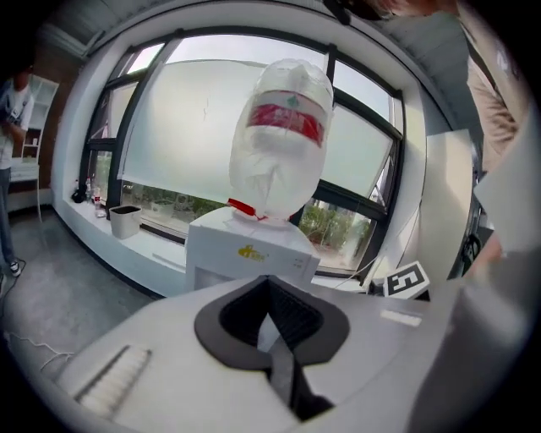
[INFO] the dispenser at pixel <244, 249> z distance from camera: 10.0 inches.
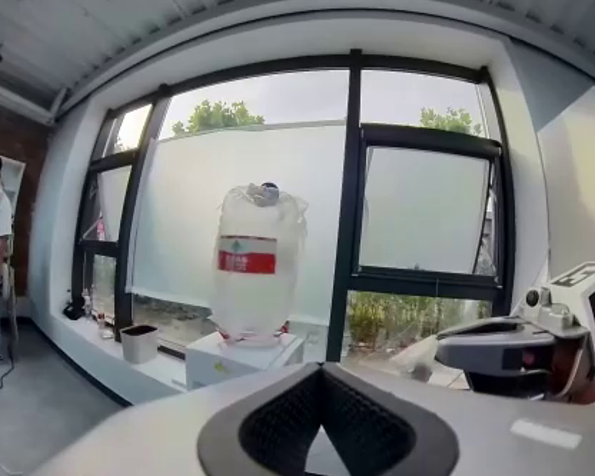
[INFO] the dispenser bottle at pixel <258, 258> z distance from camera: 22.9 inches.
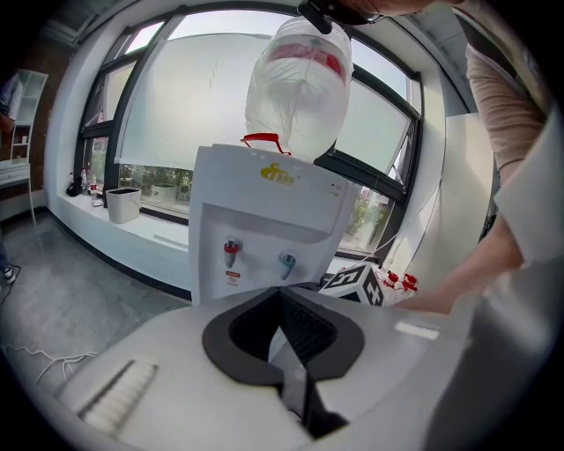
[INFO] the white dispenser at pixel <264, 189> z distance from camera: 8.5 inches.
